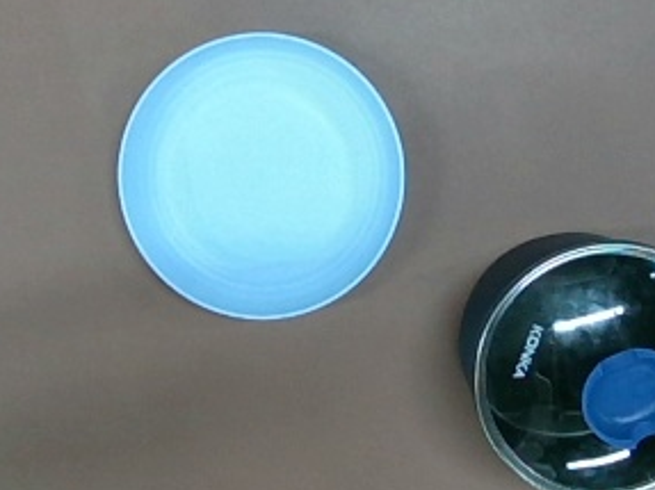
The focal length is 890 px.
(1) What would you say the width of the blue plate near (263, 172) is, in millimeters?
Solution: The blue plate near (263, 172): about 198 mm.
